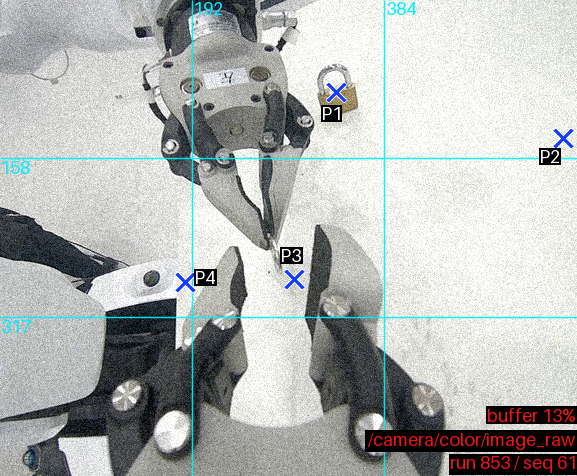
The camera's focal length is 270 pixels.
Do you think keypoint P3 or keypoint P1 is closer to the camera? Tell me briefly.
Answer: Keypoint P3, it seems.
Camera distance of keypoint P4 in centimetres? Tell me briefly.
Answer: Around 32.5 centimetres.
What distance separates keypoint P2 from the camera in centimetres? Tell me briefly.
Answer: 25.9 centimetres from the camera.
